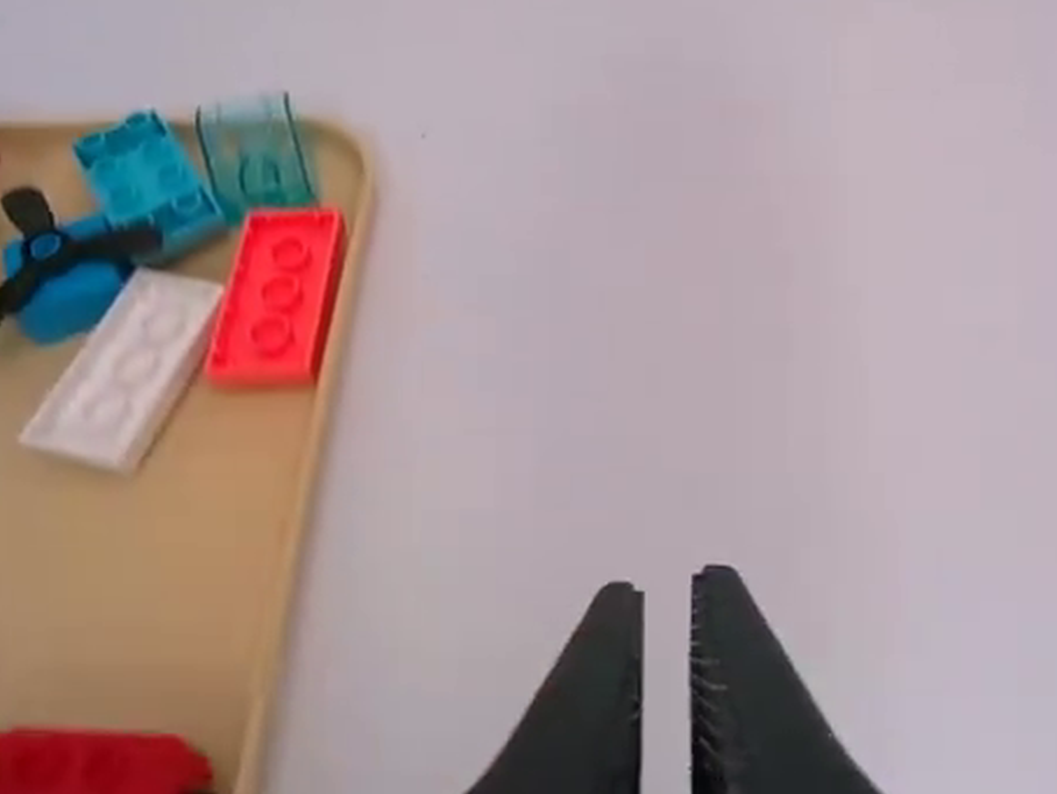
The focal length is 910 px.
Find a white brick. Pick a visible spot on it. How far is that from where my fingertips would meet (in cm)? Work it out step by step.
Where the fingertips would meet: at (669, 625), depth ≈ 9.5 cm
White brick: at (126, 371), depth ≈ 27.5 cm
Ahead = object depth - fingertip depth = 27.5 - 9.5 = 18.0 cm
Right of the fingertips ≈ -16.5 cm
Down from the fingertips ≈ -1.1 cm
Straight-line distance = sqrt(ahead^2 + right^2 + down^2) = sqrt(18.0^2 + (-16.5)^2 + (-1.1)^2) = 24.4 cm
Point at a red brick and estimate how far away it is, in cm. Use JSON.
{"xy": [275, 296], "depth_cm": 29.3}
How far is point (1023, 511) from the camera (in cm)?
26.6
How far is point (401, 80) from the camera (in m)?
0.37
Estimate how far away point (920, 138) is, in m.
0.35
